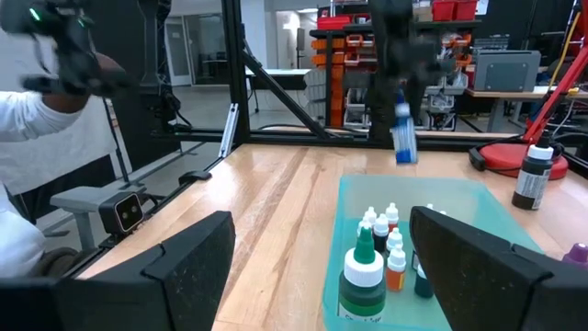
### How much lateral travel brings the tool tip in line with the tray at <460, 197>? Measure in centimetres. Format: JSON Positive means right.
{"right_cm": 20.8}

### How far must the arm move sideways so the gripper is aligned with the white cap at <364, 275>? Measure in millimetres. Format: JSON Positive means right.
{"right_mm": 39}

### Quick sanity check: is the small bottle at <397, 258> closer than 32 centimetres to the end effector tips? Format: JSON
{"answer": true}

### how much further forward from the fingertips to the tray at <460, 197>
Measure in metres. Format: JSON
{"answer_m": 0.255}

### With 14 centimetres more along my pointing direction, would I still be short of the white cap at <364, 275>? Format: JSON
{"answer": false}

